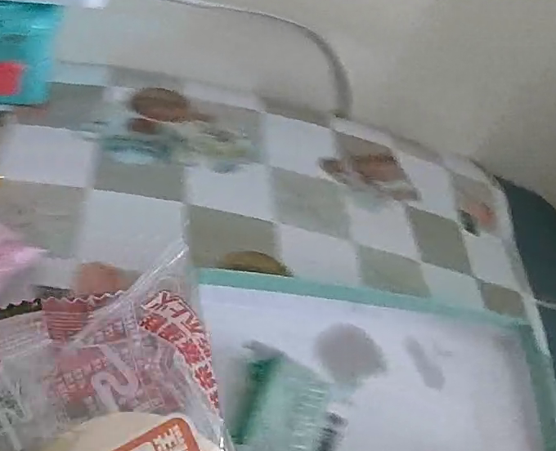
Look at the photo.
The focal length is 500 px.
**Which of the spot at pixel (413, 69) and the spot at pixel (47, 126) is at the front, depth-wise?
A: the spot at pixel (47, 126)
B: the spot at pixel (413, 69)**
A

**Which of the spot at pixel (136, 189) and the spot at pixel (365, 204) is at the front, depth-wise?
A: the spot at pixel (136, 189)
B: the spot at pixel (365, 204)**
A

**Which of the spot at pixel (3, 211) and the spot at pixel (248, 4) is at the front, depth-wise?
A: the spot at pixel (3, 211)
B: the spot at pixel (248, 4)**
A

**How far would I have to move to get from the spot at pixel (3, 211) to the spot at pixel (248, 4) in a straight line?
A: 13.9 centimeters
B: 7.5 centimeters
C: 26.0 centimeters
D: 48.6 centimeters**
C

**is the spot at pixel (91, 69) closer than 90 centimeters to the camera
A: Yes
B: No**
A

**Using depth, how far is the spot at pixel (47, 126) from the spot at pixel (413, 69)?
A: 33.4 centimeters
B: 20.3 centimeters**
A

